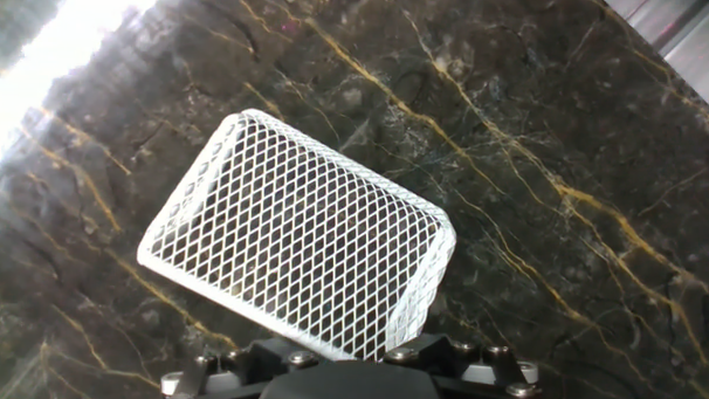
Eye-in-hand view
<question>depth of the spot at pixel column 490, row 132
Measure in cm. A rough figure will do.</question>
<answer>Maybe 25 cm.</answer>
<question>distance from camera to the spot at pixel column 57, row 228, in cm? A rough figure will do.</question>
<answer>It's about 26 cm away.</answer>
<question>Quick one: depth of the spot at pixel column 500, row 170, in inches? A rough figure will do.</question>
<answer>About 10 in.</answer>
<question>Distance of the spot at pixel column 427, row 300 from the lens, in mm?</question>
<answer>I'd estimate 257 mm.</answer>
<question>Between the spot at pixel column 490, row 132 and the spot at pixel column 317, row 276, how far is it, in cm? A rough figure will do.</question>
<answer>Estimated: 11 cm.</answer>
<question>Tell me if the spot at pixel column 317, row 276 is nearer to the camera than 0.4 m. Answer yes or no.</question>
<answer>yes</answer>
